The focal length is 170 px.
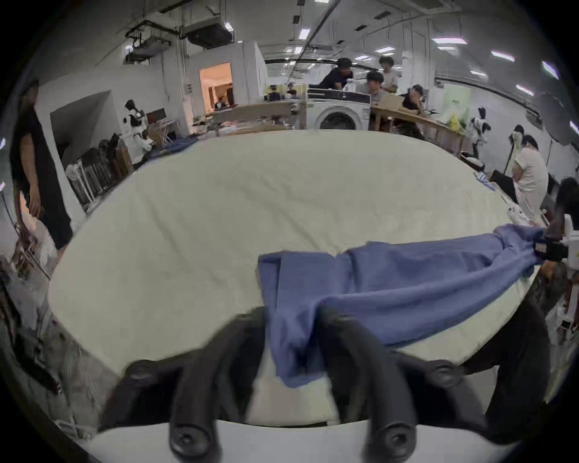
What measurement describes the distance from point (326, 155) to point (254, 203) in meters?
0.343

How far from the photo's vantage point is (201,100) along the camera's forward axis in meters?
4.233

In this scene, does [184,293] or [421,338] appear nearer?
[421,338]

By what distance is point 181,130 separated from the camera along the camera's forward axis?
4.242 metres

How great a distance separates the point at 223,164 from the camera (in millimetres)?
504

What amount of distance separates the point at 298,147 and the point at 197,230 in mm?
502

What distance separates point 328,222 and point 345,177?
184 mm

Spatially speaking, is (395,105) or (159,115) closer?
(395,105)

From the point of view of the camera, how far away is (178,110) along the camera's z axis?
3.784 metres

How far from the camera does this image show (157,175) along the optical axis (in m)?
0.518

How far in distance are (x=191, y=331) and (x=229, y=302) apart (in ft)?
0.197

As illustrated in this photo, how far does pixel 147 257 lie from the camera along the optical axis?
0.231 m

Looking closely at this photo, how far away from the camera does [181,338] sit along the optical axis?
0.148 m

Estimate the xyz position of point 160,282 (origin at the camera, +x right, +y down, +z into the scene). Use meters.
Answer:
(-0.191, 0.074, 0.200)

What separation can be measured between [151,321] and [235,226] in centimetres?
19.9

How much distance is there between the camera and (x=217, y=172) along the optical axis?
457mm

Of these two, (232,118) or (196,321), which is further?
(232,118)

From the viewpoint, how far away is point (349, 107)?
1.170 m

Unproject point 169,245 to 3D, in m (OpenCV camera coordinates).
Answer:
(-0.210, 0.023, 0.251)

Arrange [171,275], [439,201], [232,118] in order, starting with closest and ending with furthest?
[171,275] → [439,201] → [232,118]

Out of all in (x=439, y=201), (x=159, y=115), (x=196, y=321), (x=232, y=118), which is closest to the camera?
(x=196, y=321)

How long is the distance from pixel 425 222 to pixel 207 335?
40.0 cm

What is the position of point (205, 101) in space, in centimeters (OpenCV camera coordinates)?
(-293.8, -456.1, 434.6)
